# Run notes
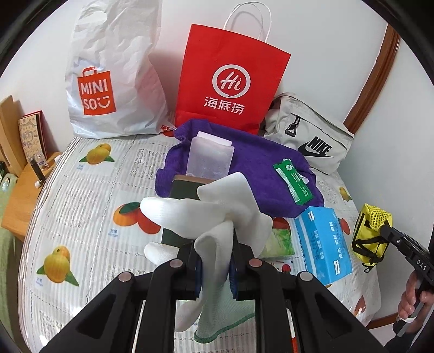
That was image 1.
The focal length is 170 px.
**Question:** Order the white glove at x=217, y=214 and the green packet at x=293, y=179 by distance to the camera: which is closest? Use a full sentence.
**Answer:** Of the white glove at x=217, y=214 and the green packet at x=293, y=179, nearest the camera position is the white glove.

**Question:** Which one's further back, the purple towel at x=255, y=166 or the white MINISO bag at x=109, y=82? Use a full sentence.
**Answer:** Of the pair the purple towel at x=255, y=166 and the white MINISO bag at x=109, y=82, the one farther out is the purple towel.

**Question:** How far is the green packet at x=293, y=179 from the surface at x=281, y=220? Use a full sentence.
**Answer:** Between the green packet at x=293, y=179 and the surface at x=281, y=220, the distance is 12.6 cm.

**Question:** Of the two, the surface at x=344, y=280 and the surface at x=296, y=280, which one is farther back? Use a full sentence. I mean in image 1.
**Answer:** Of the surface at x=344, y=280 and the surface at x=296, y=280, the camera is farther from the surface at x=344, y=280.

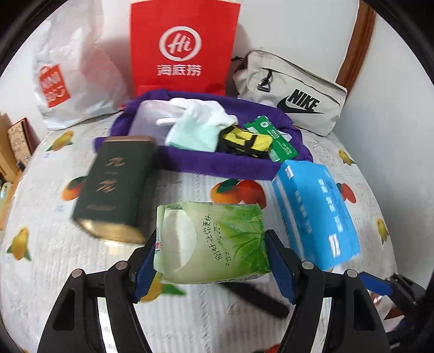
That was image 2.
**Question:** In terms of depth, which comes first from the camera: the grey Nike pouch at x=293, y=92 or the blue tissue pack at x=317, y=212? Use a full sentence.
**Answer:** Of the grey Nike pouch at x=293, y=92 and the blue tissue pack at x=317, y=212, the one in front from the camera's view is the blue tissue pack.

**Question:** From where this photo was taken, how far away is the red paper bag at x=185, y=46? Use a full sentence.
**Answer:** Measured from the camera, the red paper bag at x=185, y=46 is 24.9 cm away.

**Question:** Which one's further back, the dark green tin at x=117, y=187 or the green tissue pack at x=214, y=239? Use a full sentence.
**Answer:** Given the dark green tin at x=117, y=187 and the green tissue pack at x=214, y=239, the farther one from the lens is the dark green tin.

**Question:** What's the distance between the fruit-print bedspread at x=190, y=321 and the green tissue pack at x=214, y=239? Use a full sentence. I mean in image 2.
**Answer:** The vector from the fruit-print bedspread at x=190, y=321 to the green tissue pack at x=214, y=239 has a length of 11.7 cm.

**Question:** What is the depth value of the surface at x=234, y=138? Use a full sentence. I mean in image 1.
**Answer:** The camera depth at the surface at x=234, y=138 is 42.0 cm.

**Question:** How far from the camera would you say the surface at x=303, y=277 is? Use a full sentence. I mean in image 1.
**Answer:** Relative to the camera, the surface at x=303, y=277 sits at a depth of 6.3 cm.

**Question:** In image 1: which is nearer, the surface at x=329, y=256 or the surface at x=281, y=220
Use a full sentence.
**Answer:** Of the surface at x=329, y=256 and the surface at x=281, y=220, nearest the camera position is the surface at x=329, y=256.

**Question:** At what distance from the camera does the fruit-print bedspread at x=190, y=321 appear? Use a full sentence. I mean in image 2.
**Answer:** The distance between the lens and the fruit-print bedspread at x=190, y=321 is 13.4 cm.

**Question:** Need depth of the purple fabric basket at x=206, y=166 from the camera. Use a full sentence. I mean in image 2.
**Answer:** Along the camera's viewing axis, the purple fabric basket at x=206, y=166 is 23.7 cm out.

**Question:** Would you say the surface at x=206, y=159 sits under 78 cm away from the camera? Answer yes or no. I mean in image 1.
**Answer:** Yes

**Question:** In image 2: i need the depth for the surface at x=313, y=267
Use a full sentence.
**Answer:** The picture puts the surface at x=313, y=267 at a depth of 6.8 cm.

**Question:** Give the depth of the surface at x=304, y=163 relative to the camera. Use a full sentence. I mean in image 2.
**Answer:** Seen from the camera, the surface at x=304, y=163 lies at a depth of 21.4 cm.

